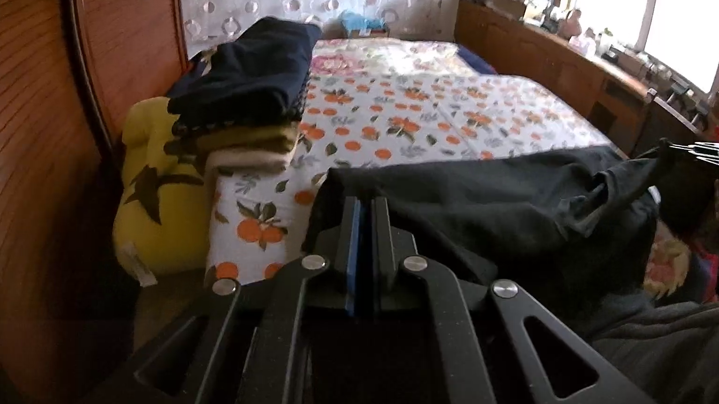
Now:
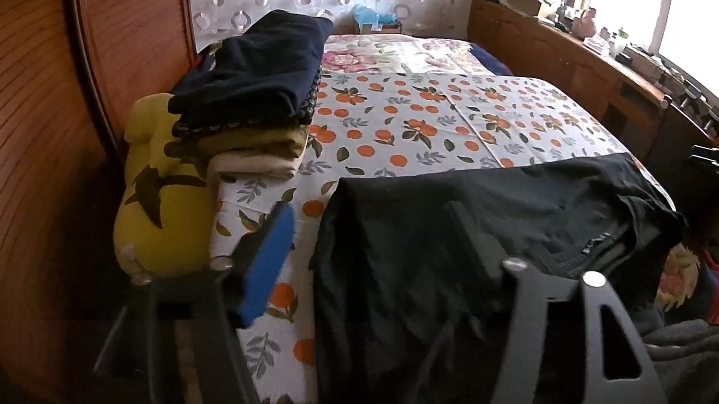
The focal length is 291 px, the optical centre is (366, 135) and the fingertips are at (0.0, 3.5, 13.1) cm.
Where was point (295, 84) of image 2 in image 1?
[287, 84]
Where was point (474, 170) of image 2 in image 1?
[454, 162]
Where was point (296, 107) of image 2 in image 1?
[288, 106]
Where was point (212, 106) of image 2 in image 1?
[209, 106]
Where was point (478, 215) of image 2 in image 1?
[456, 201]
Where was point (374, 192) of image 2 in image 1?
[361, 178]
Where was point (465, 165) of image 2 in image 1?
[446, 157]
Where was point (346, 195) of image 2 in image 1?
[334, 183]
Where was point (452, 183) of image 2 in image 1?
[433, 173]
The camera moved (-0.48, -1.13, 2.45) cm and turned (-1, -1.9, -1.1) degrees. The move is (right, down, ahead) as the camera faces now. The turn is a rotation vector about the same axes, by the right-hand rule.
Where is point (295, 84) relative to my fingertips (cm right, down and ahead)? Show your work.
Same point in image 1: (287, 84)
Lens distortion: small
With the camera's turn undone = (287, 84) rotated by (1, 1.9, 1.1) degrees = (298, 78)
Parallax in y = 78 - 84 = -6 px, too small to triangulate
Estimated depth ~ 28.3 cm
Right of the camera ~ -7.2 cm
Down from the camera ~ -5.2 cm
Offset = (right, down, depth) - fingertips = (-7.2, -5.2, 28.3) - (0.0, 3.5, 13.1) = (-7.2, -8.7, 15.2) cm
If I closed now, would that point be between the fingertips? no
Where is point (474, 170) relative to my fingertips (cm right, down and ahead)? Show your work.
Same point in image 1: (454, 162)
Lens distortion: too large to triangulate
Estimated depth ~ 30.0 cm
Right of the camera ~ 11.7 cm
Down from the camera ~ 3.8 cm
Offset = (right, down, depth) - fingertips = (11.7, 3.8, 30.0) - (0.0, 3.5, 13.1) = (11.7, 0.3, 16.9) cm
If I closed now, would that point be between the fingertips? no
